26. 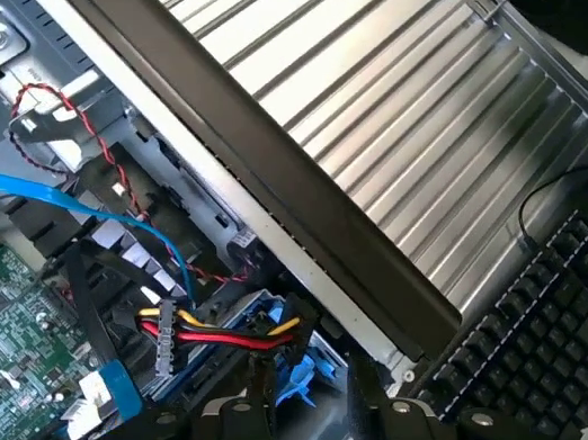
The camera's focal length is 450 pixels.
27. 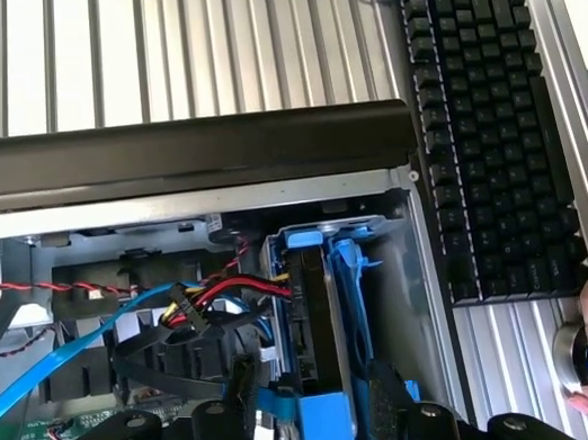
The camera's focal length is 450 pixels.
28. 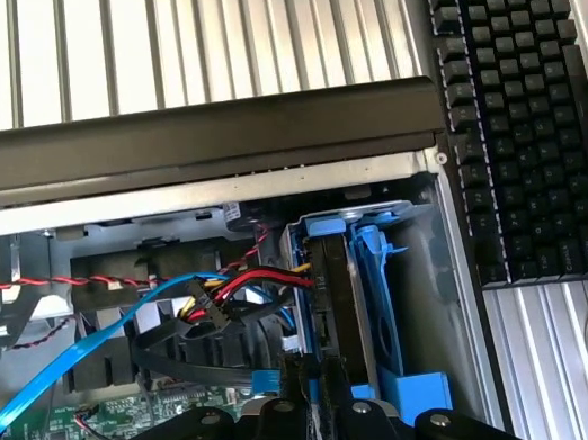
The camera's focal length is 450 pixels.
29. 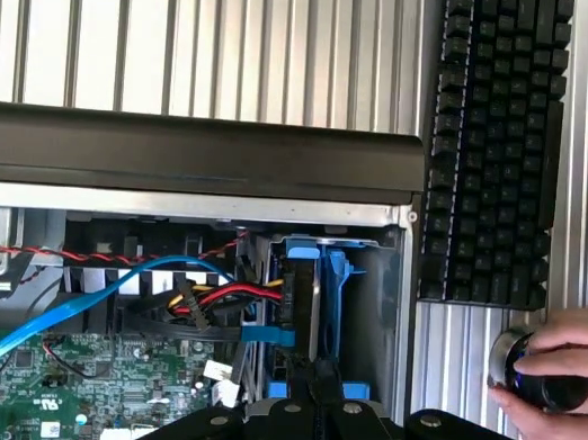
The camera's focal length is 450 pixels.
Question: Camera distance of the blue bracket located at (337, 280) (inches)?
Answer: 10.2 inches

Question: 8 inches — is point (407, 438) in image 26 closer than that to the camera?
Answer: Yes

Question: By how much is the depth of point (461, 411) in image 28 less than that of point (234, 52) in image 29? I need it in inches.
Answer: 6.8 inches

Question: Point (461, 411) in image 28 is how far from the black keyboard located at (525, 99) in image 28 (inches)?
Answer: 10.4 inches

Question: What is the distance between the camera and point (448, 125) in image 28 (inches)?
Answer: 14.3 inches

